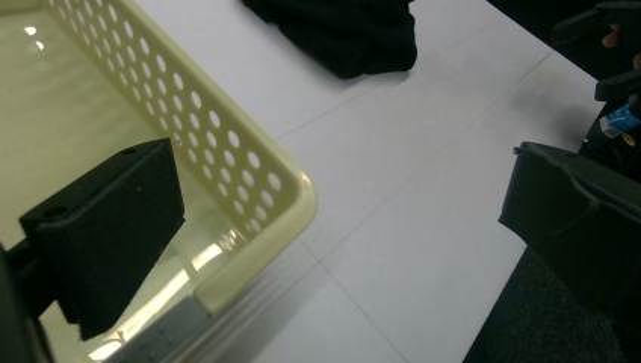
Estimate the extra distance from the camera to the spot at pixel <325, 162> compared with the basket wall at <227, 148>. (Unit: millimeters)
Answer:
91 millimetres
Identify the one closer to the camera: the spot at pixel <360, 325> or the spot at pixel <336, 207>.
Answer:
The spot at pixel <360, 325>
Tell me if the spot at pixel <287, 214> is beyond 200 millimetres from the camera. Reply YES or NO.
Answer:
NO
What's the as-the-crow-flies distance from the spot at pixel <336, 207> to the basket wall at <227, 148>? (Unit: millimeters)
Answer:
100 millimetres
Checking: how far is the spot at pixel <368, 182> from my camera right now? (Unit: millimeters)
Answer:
263 millimetres
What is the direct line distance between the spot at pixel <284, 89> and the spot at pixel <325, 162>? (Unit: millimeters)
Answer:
80 millimetres
